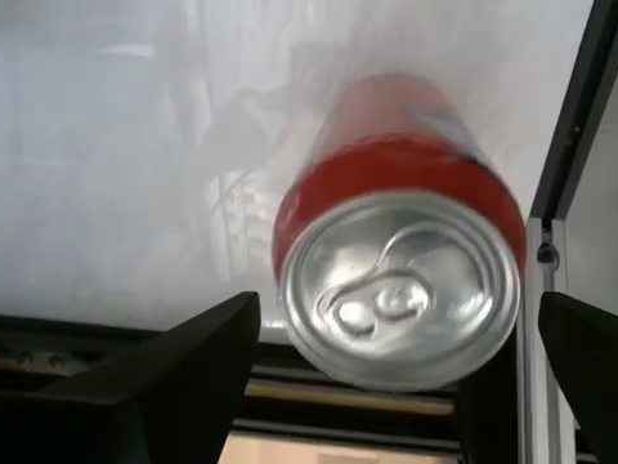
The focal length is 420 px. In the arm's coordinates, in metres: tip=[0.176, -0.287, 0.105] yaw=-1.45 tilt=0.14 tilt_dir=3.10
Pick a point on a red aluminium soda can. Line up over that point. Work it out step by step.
Red aluminium soda can: pixel (398, 253)
Where the gripper would land: (396, 308)
Error right in the image ~ -0.001 m
Error up in the image ~ 0.019 m
Image right, in the arm's axes = (cos(yaw), sin(yaw)) = (cos(-1.45), sin(-1.45)) = (0.121, -0.993)
Image up, in the arm's axes = (-sin(yaw), cos(yaw)) = (0.993, 0.121)
Move = error right * image right + error up * image up = -0.001 * (0.121, -0.993) + 0.019 * (0.993, 0.121) = (0.019, 0.003) m
New position = tip + move = (0.176, -0.287) + (0.019, 0.003) = (0.195, -0.284) m
Distance to move = sqrt(0.019**2 + 0.003**2) = 0.019 m
Lined up before the move (within 0.02 m)? 0.019 < 0.02, so yes
